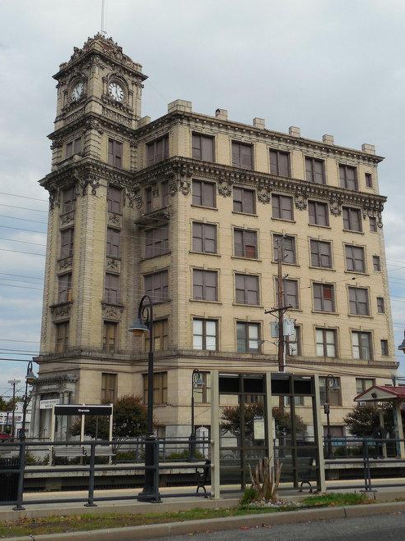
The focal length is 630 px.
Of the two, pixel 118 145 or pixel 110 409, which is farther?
pixel 118 145

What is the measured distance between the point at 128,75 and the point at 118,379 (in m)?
26.5

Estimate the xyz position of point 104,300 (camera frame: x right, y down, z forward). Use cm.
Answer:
(-760, 230, 4911)

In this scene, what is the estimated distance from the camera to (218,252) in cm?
5022

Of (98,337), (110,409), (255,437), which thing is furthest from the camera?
(98,337)

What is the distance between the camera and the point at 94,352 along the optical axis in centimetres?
4726

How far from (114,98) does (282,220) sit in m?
17.7

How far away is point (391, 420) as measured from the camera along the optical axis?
42.4 meters

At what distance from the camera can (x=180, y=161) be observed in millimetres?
50002

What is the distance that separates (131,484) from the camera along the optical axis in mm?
22975

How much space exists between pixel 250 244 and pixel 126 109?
52.6ft

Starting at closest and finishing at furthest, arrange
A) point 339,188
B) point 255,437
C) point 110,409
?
point 255,437 → point 110,409 → point 339,188

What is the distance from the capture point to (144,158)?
53.6 metres

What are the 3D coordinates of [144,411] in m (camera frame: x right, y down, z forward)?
(-3.84, 9.24, 42.14)

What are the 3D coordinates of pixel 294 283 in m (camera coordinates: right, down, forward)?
(7.63, 1.05, 53.04)

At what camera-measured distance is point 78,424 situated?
131 ft

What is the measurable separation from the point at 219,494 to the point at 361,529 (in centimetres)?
443

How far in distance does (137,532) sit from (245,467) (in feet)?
18.3

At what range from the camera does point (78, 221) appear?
164 ft

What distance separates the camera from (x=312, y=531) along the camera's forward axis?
12.5 metres

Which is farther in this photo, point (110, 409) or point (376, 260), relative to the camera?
point (376, 260)

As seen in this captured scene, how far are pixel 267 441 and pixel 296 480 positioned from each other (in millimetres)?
1406

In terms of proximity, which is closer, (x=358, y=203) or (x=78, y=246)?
(x=78, y=246)
